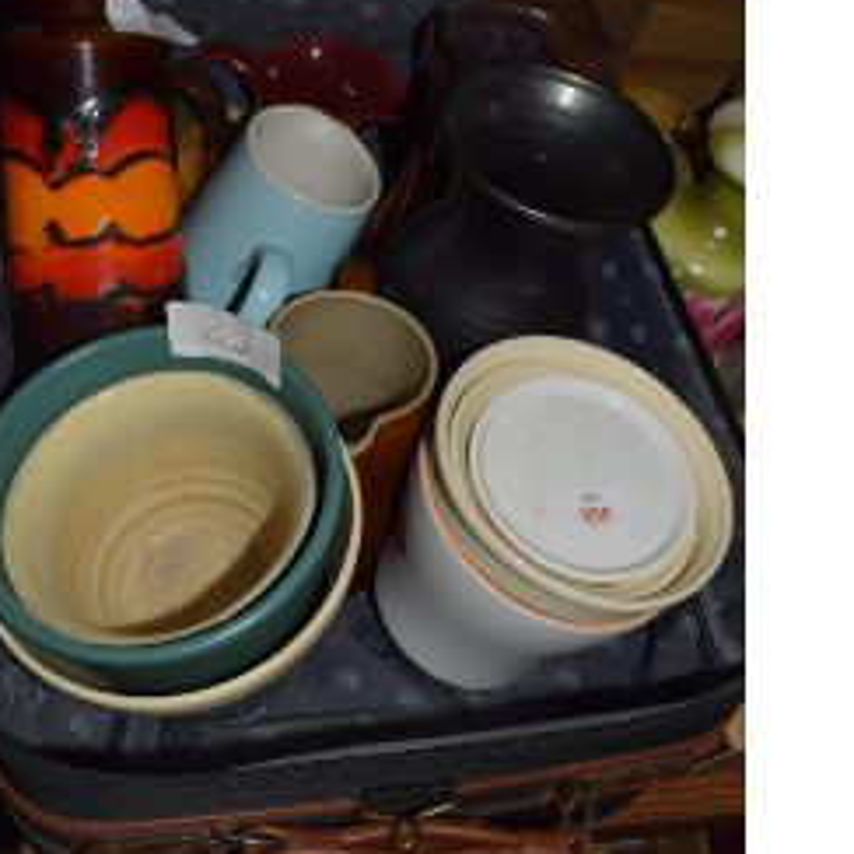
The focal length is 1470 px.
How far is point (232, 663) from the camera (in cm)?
69.2
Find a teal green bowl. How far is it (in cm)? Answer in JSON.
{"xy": [169, 652], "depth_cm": 66.6}
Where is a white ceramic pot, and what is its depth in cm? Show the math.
Pixel: (463, 603)
Edge pixels: (390, 540), (537, 659)
Size in pixels = √((537 − 390)² + (659 − 540)²) = 189 px
True size ≈ 10.0 cm
Depth = focal length × true size ÷ size in pixels = 1470 × 10.0 ÷ 189 = 77.8 cm
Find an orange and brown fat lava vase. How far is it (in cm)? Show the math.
Pixel: (85, 187)
Edge pixels: (85, 33), (89, 337)
Size in pixels = √((89 − 85)² + (337 − 33)²) = 304 px
True size ≈ 16.6 cm
Depth = focal length × true size ÷ size in pixels = 1470 × 16.6 ÷ 304 = 80.3 cm
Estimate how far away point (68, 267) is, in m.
0.799
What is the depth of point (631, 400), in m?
0.785
